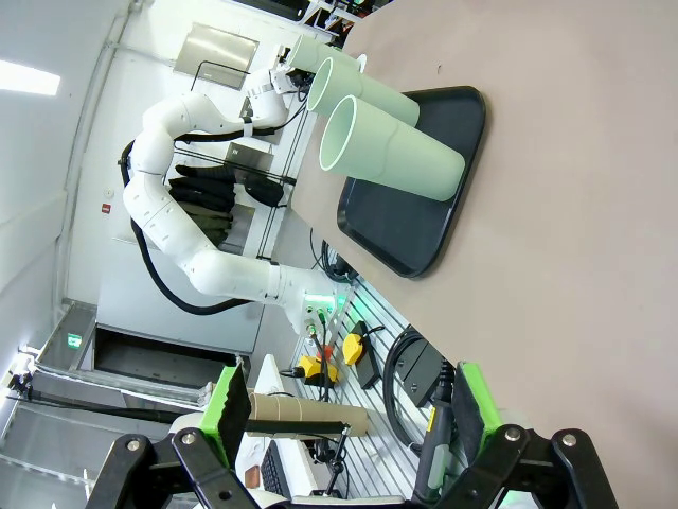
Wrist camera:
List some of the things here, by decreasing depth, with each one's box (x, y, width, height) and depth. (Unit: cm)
- green exit sign: [67, 333, 15, 16]; 376.8 cm
- black keyboard: [261, 440, 30, 59]; 102.7 cm
- light green cup: [287, 35, 73, 38]; 77.9 cm
- cardboard tube: [250, 393, 118, 43]; 68.1 cm
- black tray: [337, 86, 148, 192]; 52.9 cm
- light green cup: [307, 57, 113, 69]; 48.2 cm
- light green cup: [320, 95, 145, 106]; 36.7 cm

